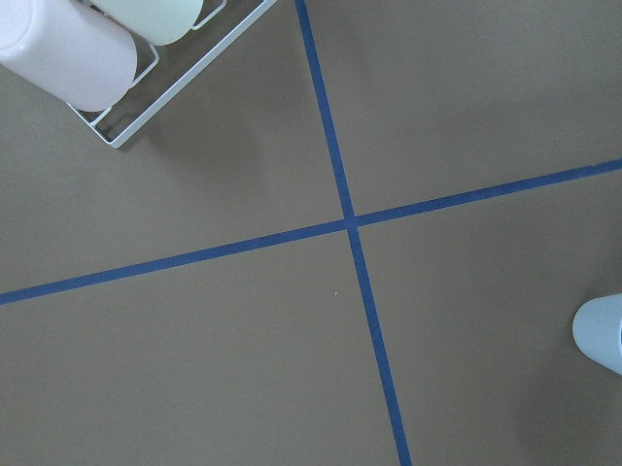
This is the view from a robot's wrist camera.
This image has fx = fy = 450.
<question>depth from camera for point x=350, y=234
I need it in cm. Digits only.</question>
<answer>42.4</answer>
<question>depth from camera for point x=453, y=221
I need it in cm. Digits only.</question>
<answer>42.2</answer>
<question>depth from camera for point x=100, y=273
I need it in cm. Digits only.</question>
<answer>42.7</answer>
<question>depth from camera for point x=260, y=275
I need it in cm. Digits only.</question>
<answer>42.2</answer>
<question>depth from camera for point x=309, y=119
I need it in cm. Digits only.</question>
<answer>43.5</answer>
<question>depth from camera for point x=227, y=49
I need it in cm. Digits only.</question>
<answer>44.4</answer>
